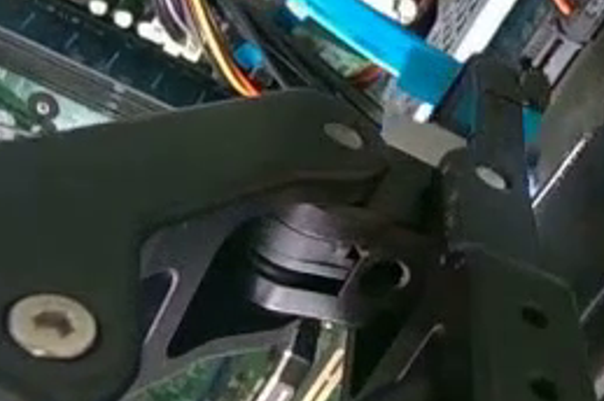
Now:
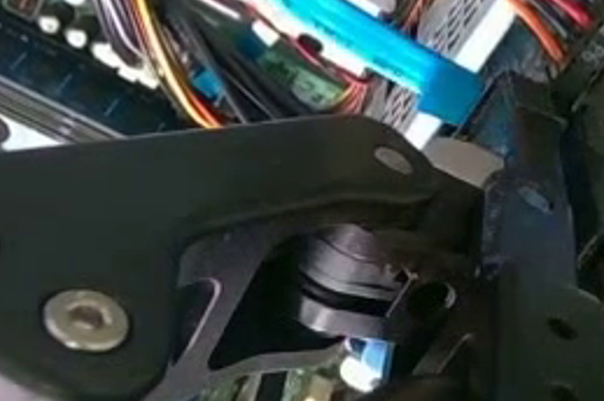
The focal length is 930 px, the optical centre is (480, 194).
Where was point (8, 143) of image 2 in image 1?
[58, 119]
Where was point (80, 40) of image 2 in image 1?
[126, 21]
